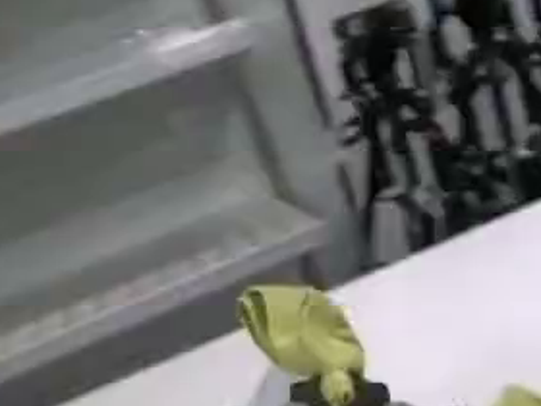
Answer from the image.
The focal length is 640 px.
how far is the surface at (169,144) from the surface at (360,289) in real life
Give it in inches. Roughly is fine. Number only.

35

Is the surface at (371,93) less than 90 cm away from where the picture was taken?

No.

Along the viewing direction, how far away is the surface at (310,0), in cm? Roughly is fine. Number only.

162

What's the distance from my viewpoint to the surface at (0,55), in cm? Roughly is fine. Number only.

135

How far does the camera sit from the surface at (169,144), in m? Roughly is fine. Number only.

1.43

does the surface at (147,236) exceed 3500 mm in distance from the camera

No.

